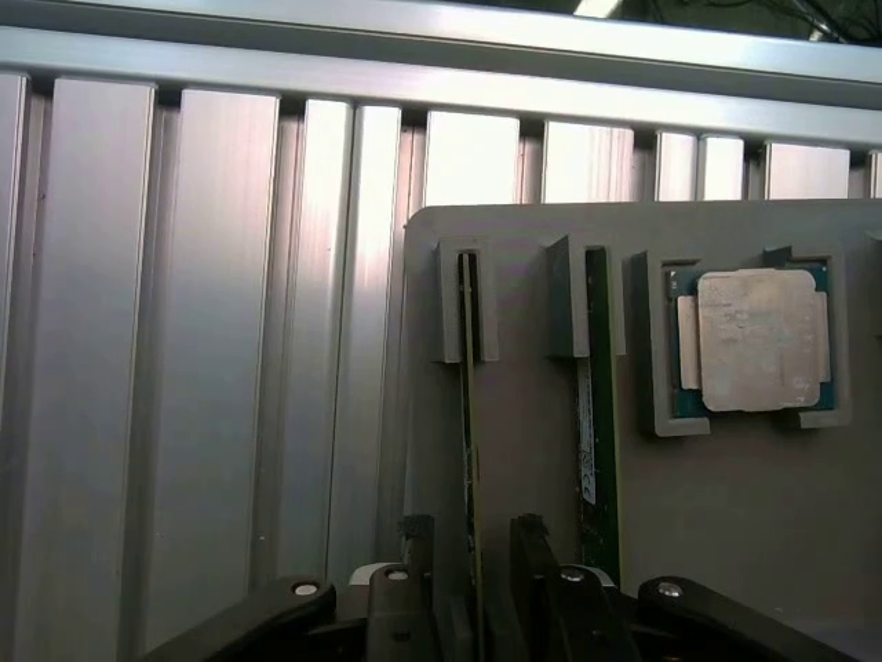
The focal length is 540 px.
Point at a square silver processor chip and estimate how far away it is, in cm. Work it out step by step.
Location: (760, 339)
Edge pixels: (749, 270), (757, 412)
Span in pixels = sqrt((757 - 749)**2 + (412 - 270)**2) = 142 px
Actual span ~ 4.4 cm
Distance = focal length * actual span / span in pixels = 540 * 4.4 / 142 = 16.7 cm
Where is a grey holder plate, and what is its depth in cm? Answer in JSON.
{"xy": [524, 415], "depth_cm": 17.3}
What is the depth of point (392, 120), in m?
0.182
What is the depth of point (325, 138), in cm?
18.0
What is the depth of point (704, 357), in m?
0.164
